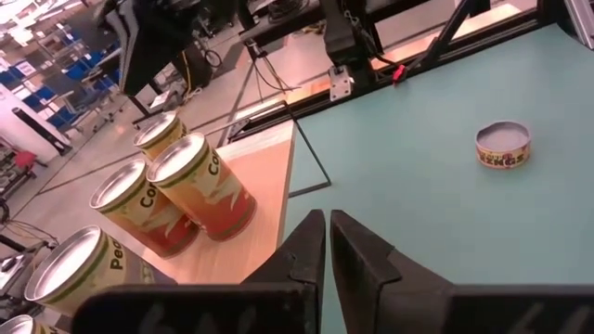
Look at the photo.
Query: How far does the point at (x=152, y=200) lie from the point of view of this shot?
Result: Around 30.9 centimeters.
Query: Checking: how far is the point at (x=516, y=28) from the point at (x=53, y=54)?
Result: Around 594.0 centimeters.
Query: What distance is there between the point at (x=152, y=200) and the point at (x=214, y=129)?
Result: Around 291.0 centimeters.
Query: Depth of the point at (x=214, y=129) from the viewer?
Result: Around 309.2 centimeters.
Query: Depth of the point at (x=560, y=21) from the viewer?
Result: Around 54.4 centimeters.
